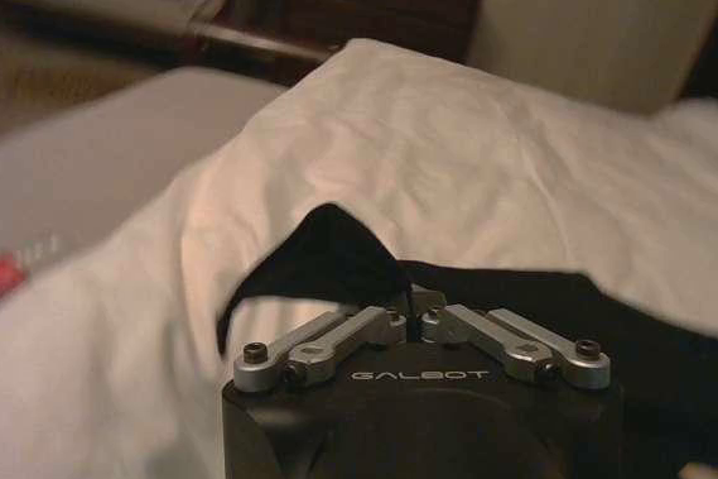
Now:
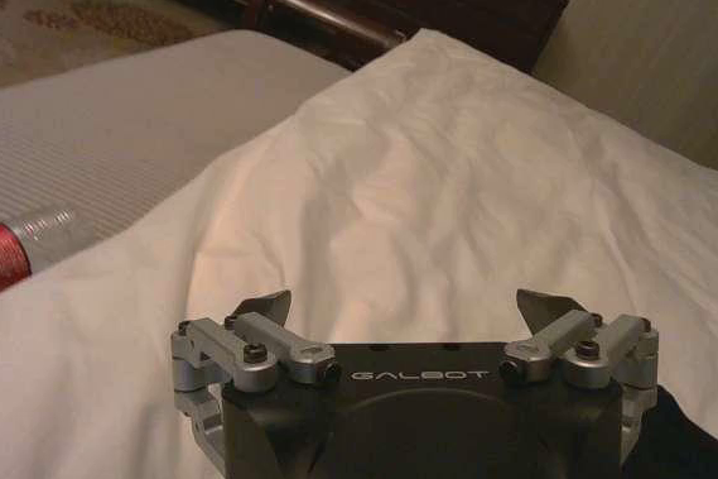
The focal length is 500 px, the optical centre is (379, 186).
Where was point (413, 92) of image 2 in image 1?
[349, 92]
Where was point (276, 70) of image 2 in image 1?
[221, 99]
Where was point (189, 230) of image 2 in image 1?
[171, 218]
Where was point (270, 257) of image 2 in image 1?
[242, 225]
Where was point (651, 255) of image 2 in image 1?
[574, 187]
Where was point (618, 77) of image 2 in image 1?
[546, 54]
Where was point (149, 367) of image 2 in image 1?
[162, 302]
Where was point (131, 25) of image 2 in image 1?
[69, 88]
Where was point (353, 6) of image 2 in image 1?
[285, 32]
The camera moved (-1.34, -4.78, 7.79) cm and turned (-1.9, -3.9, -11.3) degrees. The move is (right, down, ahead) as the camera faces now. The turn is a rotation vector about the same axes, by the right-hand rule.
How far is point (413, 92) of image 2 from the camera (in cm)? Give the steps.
Same point in image 1: (349, 92)
Lens distortion: small
With the camera's turn undone = (349, 92) rotated by (1.9, 3.9, 11.3) degrees = (404, 74)
Shift in y = 74 - 92 = -18 px
Pixels from centre = 74 - 186 = -112 px
Depth = (focal length * move down - pixels from centre * move ahead) / shift = (500 * (-4.78) - (-112) * 7.79) / (-18) = (-2390 - (-872.48)) / (-18) = -1517.52 / (-18) = 84.3 cm
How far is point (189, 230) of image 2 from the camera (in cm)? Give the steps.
Same point in image 1: (171, 218)
Lens distortion: small
With the camera's turn undone = (171, 218) rotated by (1.9, 3.9, 11.3) degrees = (209, 164)
Shift in y = 164 - 230 = -66 px
Pixels from centre = 164 - 186 = -22 px
Depth = (focal length * move down - pixels from centre * move ahead) / shift = (500 * (-4.78) - (-22) * 7.79) / (-66) = (-2390 - (-171.38)) / (-66) = -2218.62 / (-66) = 33.6 cm
